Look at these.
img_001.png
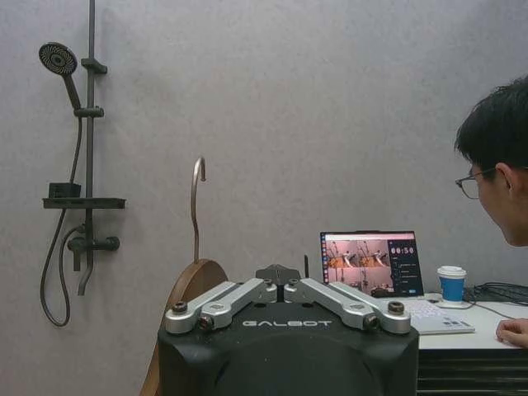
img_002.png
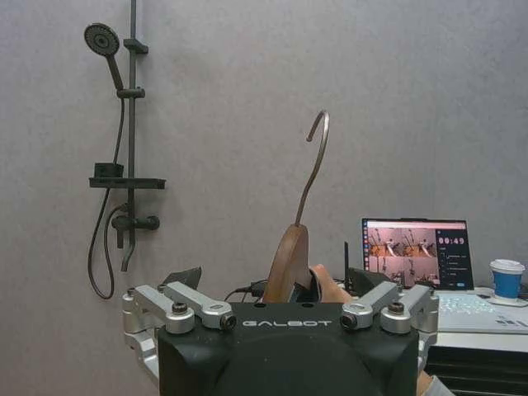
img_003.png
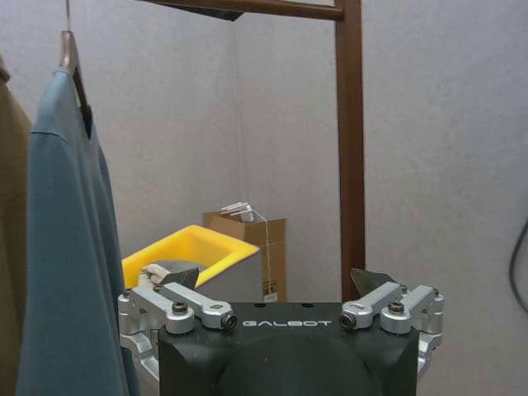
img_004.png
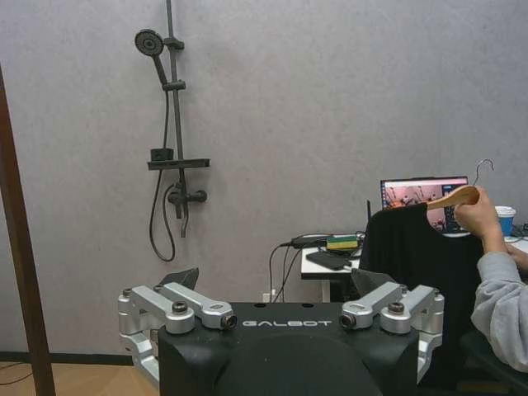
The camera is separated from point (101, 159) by 1.67 metres.
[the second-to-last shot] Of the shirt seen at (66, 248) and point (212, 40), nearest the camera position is the shirt seen at (66, 248).
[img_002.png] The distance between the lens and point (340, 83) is 1.25 metres.
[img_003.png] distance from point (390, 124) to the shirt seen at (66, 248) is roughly 0.83 metres
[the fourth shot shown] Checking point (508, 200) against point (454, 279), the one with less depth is point (454, 279).
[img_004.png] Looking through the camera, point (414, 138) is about 1.44 metres away.
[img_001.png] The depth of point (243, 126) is 1.33 metres.
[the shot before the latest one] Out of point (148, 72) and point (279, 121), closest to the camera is point (279, 121).
